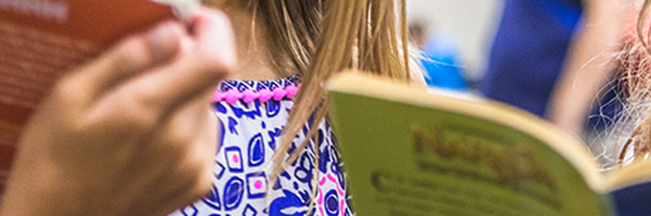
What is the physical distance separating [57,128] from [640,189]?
0.28 m

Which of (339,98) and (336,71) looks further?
(336,71)

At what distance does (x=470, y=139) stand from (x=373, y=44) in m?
0.49

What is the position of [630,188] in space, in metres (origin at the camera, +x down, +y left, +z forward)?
(0.04, -0.15, 0.54)

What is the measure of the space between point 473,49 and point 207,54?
649 centimetres

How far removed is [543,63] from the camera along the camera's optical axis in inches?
98.5

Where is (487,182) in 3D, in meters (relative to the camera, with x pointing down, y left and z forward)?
(0.04, -0.09, 0.60)

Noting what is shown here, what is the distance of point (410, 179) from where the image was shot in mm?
638

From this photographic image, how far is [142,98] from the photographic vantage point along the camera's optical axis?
1.85ft

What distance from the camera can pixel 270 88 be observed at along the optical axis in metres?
1.09

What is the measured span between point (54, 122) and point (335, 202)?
20.7 inches

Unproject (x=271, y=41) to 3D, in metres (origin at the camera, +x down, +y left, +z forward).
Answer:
(-0.06, 0.05, 1.14)

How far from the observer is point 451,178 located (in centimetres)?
62

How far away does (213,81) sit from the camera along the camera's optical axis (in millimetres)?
579

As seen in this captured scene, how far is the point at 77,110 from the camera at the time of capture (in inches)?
22.6

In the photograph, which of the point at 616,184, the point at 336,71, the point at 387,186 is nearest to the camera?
the point at 616,184

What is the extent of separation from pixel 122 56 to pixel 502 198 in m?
0.20

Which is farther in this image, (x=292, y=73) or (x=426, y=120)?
(x=292, y=73)

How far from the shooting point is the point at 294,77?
111 centimetres

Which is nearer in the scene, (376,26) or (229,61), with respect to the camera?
(229,61)

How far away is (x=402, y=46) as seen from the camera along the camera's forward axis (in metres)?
1.10

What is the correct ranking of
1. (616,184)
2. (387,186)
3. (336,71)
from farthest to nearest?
(336,71)
(387,186)
(616,184)

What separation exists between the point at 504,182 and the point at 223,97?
1.68ft
